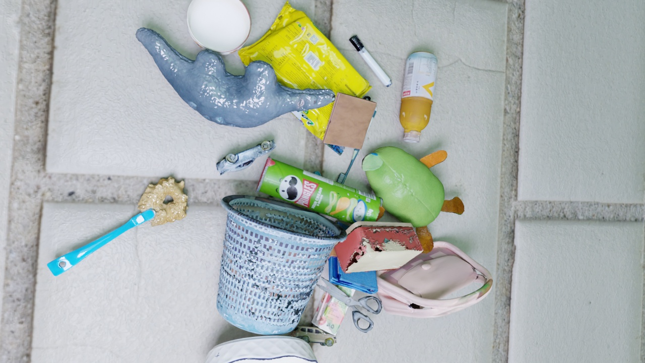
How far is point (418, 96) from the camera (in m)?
0.954
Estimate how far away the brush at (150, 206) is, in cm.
79.1
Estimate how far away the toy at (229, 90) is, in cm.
82.6
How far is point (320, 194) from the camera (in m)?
0.850
